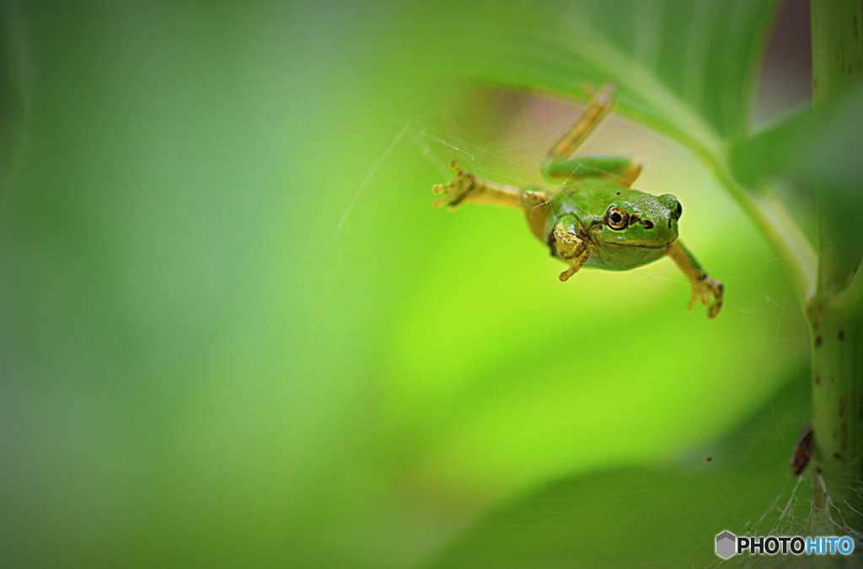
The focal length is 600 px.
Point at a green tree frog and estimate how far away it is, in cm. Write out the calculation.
Position in the image: (592, 209)
Opposite edges: (452, 162), (721, 286)
Apparent size = sqrt((721 - 452)^2 + (286 - 162)^2) = 296 px
True size ≈ 3.3 cm
Depth = focal length * true size / apparent size = 600 * 3.3 / 296 = 6.7 cm
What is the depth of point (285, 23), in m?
0.085
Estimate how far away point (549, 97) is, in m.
0.081
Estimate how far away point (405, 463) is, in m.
0.079
